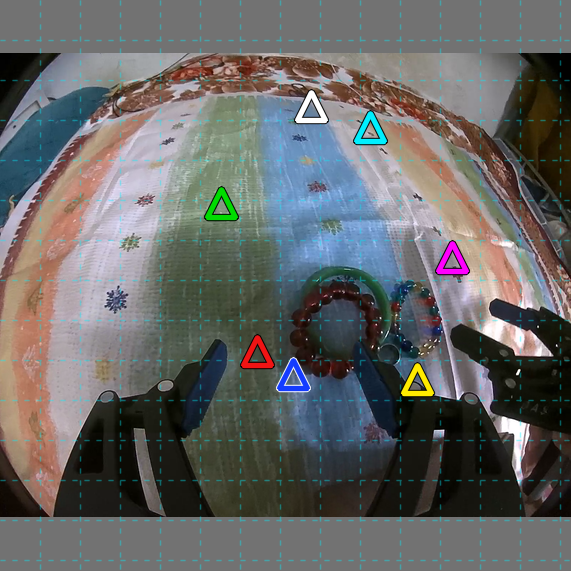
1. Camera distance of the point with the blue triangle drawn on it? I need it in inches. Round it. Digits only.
5
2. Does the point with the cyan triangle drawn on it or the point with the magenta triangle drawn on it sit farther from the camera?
point with the cyan triangle drawn on it
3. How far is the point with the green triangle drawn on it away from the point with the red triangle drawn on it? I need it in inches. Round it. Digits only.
6
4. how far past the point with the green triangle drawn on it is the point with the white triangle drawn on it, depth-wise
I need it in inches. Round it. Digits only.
6
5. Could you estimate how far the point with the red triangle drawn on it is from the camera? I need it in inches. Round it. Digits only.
6
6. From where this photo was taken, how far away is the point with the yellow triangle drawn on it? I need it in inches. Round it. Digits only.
6
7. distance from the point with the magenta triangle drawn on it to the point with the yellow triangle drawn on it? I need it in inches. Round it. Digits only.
6
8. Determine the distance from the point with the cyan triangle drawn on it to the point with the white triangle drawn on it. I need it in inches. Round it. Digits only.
5
